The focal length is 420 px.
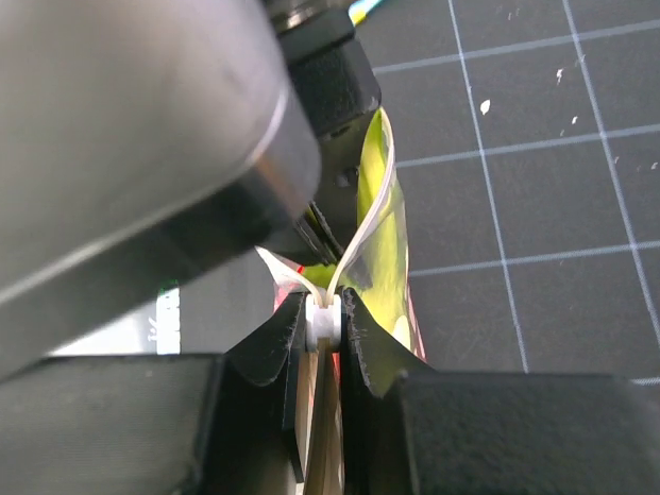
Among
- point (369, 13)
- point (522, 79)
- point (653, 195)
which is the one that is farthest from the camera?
point (369, 13)

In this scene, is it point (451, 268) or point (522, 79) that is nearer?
point (451, 268)

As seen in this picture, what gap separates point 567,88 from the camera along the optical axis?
15.07 inches

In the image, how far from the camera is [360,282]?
149 millimetres

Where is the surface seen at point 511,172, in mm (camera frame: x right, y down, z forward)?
(164, -68, 374)

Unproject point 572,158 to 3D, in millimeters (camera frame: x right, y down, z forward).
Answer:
(218, -80, 369)

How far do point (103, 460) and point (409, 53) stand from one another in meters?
0.45

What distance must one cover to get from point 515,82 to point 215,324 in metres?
0.36

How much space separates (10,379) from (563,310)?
38.4cm

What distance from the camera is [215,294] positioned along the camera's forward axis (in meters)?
0.39

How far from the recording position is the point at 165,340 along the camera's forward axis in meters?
0.38

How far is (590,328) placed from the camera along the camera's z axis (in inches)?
13.34

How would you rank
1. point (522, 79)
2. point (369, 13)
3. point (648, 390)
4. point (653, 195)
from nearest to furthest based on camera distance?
point (648, 390), point (653, 195), point (522, 79), point (369, 13)

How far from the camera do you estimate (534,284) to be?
35.2 centimetres

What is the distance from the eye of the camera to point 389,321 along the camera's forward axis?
181 mm

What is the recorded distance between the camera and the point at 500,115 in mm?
386

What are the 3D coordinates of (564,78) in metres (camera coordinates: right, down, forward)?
(0.221, -0.159, 0.385)

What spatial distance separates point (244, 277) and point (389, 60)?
0.846 ft

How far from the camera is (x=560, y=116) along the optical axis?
37.8 cm

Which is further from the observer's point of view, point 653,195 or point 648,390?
point 653,195

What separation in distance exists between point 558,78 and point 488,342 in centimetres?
25.6

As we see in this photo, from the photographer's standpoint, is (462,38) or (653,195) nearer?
(653,195)

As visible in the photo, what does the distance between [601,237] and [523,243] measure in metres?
0.07
